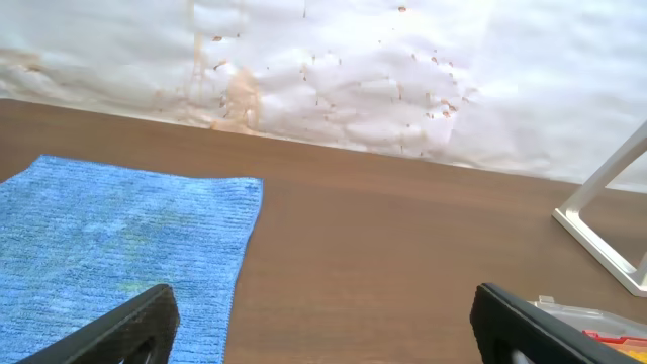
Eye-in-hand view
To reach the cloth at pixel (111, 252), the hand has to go left.
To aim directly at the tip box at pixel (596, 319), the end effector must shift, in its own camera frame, down.
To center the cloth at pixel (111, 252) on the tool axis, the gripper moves 21.1 cm left and 12.8 cm down.
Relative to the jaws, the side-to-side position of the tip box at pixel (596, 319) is 27.9 cm right.
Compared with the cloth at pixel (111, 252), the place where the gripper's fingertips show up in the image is lower.
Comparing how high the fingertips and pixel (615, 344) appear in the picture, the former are higher.
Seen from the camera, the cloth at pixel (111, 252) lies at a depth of 31.7 cm.
